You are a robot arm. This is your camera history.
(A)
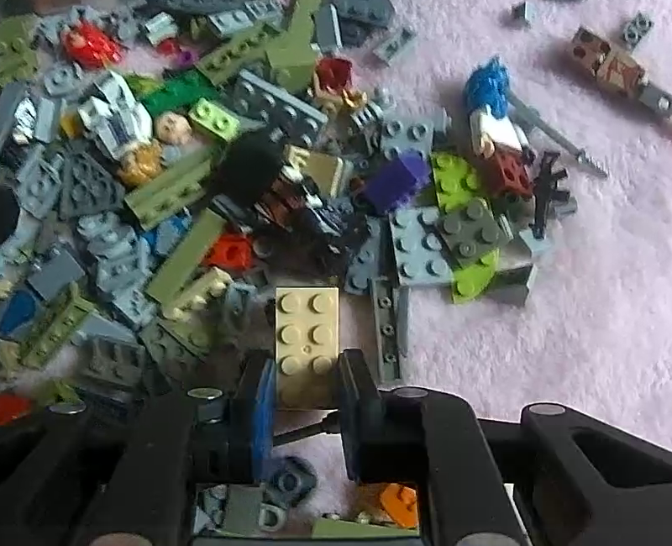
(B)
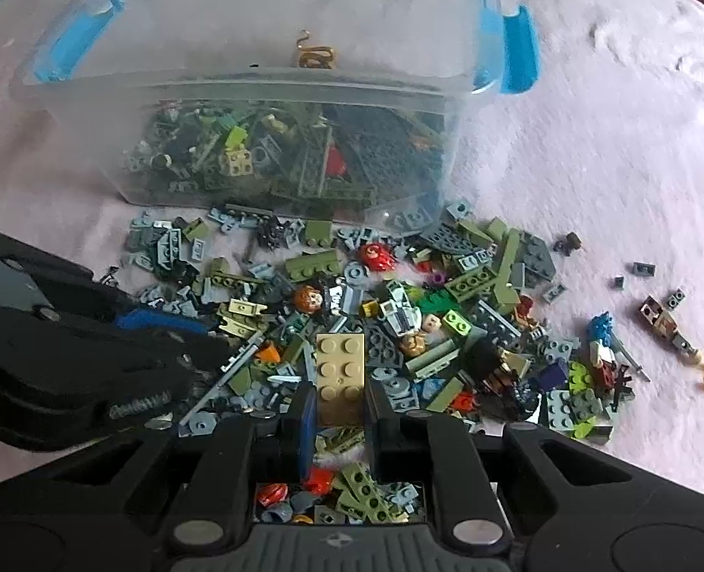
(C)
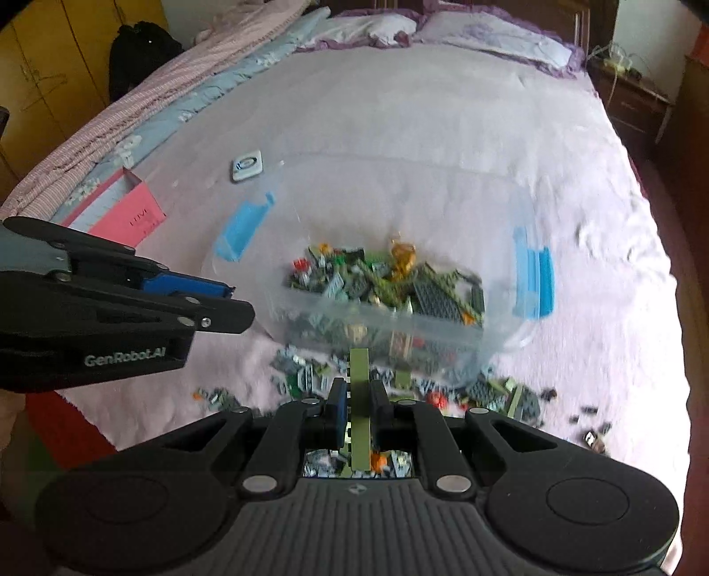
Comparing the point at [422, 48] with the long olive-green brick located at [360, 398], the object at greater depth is the point at [422, 48].
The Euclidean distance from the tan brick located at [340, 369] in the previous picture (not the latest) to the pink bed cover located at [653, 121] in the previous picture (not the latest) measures 15.0 inches.
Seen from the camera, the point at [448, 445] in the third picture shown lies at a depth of 2.8 inches.
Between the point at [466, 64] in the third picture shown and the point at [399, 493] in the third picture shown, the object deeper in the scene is the point at [466, 64] in the third picture shown.
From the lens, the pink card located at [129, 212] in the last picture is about 18.6 inches away.
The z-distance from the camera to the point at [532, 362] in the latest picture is 13.4 inches.
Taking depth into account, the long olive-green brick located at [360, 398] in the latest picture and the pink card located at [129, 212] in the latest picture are 23.0 inches apart.
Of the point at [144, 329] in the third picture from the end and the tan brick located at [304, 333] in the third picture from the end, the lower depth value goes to the tan brick located at [304, 333] in the third picture from the end.
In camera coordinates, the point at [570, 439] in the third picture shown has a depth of 11.2 inches.
